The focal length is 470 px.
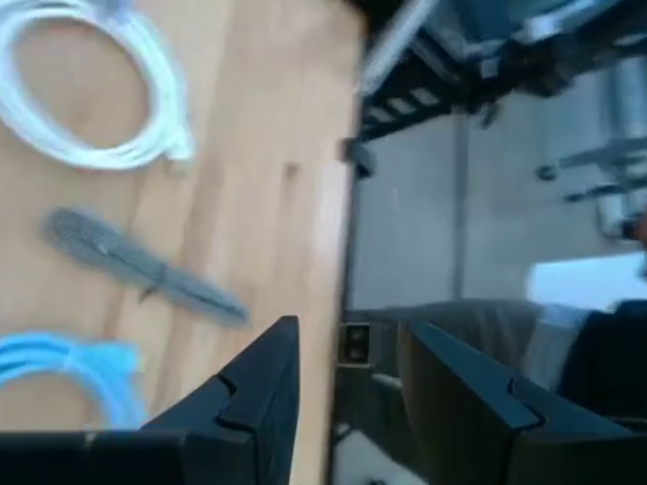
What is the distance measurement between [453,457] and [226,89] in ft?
1.338

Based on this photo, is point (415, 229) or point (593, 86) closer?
point (415, 229)

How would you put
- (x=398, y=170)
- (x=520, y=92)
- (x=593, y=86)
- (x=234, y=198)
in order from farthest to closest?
1. (x=593, y=86)
2. (x=398, y=170)
3. (x=520, y=92)
4. (x=234, y=198)

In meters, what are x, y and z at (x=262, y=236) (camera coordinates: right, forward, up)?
(-0.057, 0.432, 0.005)

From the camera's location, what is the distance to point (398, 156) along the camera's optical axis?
2167 millimetres

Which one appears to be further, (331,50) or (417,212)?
(417,212)

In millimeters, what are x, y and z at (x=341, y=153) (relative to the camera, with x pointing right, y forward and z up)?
(20, 533, 101)

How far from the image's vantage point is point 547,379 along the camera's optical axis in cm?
51.6

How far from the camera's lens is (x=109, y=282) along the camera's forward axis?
324 millimetres

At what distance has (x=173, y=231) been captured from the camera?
0.367 meters

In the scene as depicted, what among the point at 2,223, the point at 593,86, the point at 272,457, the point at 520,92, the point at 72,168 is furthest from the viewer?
the point at 593,86

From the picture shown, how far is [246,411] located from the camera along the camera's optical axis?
63 millimetres

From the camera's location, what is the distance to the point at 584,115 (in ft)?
12.115

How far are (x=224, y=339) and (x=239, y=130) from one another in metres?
0.191

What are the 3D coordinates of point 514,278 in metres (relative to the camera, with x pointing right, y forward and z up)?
(1.164, 2.875, -0.220)

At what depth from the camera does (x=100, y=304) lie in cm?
31.8

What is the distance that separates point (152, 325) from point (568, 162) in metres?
3.771

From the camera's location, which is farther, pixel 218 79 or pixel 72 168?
pixel 218 79

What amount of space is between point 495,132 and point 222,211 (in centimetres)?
293.5

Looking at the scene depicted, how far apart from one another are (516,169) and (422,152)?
1115 millimetres

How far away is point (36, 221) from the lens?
11.67 inches

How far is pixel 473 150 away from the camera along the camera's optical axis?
2.735 meters

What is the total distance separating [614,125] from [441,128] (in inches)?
69.93
